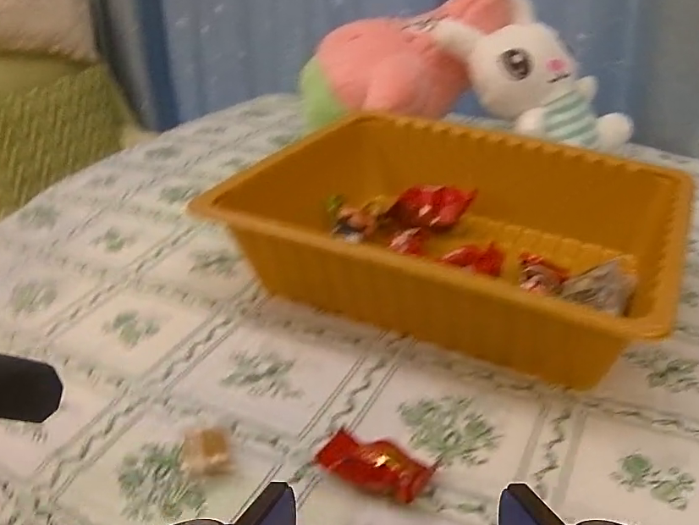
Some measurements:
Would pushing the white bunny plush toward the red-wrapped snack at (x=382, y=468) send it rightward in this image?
No

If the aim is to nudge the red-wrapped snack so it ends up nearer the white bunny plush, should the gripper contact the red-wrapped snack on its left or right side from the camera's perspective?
Left

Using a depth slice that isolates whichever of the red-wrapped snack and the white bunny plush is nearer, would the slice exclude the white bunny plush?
Yes

